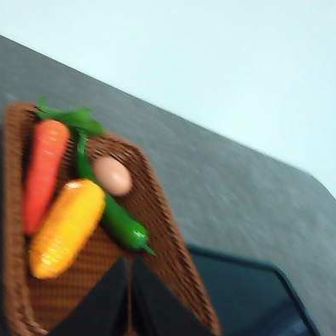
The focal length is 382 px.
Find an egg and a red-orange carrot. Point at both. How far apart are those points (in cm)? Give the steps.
Egg: pixel (112, 175), depth ≈ 47.3 cm
Red-orange carrot: pixel (43, 174), depth ≈ 39.6 cm
Difference in the image plane ≈ 6.8 cm
Depth difference = 47.3 - 39.6 = 7.7 cm
Distance = √(difference in the image plane² + depth difference²) = √(6.8² + 7.7²) = 10.3 cm
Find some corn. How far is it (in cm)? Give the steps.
Location: (66, 230)
Opposite edges: (45, 217), (86, 243)
Apparent size = √((86 - 45)² + (243 - 217)²) = 49 px
Real size ≈ 4.7 cm
Distance = focal length · real size / apparent size = 382 · 4.7 / 49 = 36.6 cm
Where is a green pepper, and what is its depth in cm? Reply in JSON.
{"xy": [116, 217], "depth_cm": 43.0}
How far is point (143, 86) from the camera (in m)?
0.858
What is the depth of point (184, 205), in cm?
61.9
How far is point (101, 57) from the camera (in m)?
0.786
